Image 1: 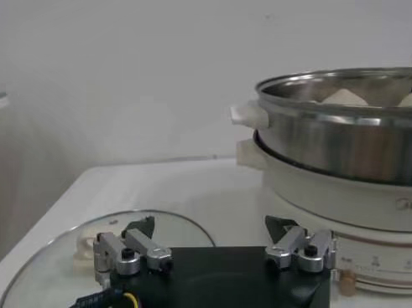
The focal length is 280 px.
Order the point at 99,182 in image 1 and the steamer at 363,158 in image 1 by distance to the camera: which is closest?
steamer at 363,158 in image 1
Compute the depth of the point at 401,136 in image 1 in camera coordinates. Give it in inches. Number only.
9.5
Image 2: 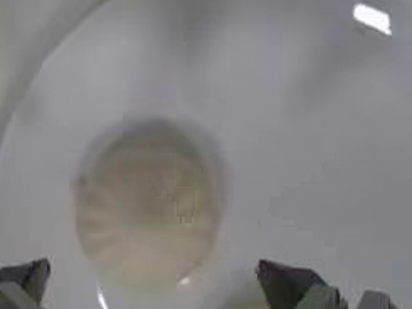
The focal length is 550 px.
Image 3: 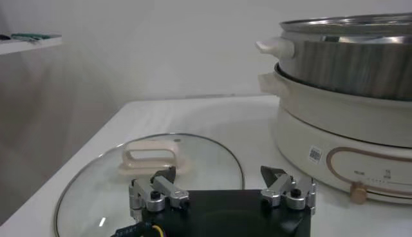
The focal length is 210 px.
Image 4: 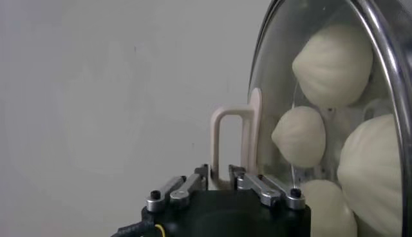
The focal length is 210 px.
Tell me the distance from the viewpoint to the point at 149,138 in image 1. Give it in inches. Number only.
27.5
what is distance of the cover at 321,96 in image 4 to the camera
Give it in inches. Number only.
7.8
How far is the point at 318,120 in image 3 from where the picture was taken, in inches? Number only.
11.1
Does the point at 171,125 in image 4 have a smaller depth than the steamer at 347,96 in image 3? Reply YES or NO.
NO
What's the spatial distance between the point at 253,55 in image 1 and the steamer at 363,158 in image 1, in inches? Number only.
17.1
